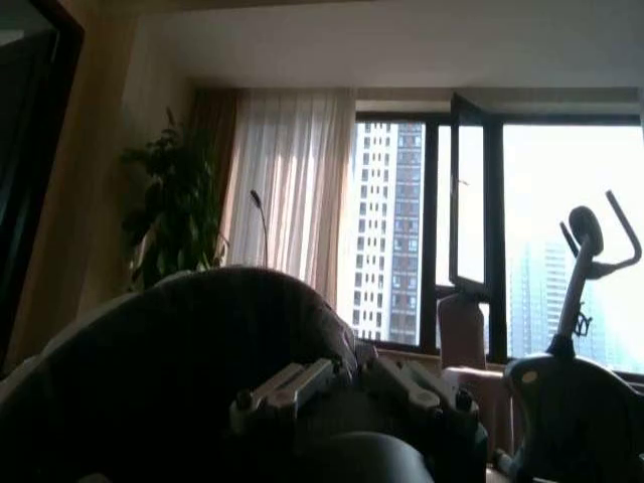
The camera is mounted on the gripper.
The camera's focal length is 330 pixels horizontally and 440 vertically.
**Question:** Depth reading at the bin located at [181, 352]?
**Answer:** Approx. 0.7 ft.

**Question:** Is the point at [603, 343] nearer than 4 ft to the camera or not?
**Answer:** No.

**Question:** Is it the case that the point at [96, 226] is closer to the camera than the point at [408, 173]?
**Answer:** Yes.

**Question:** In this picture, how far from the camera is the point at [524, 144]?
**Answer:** Approx. 10.1 ft.

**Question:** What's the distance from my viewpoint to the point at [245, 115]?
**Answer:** Approx. 10.9 ft.

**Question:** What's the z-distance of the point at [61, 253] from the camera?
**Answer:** Approx. 7.4 ft.

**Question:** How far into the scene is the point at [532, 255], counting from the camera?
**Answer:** Approx. 9.3 ft.

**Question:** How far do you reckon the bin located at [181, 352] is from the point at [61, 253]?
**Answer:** Approx. 8.8 ft.

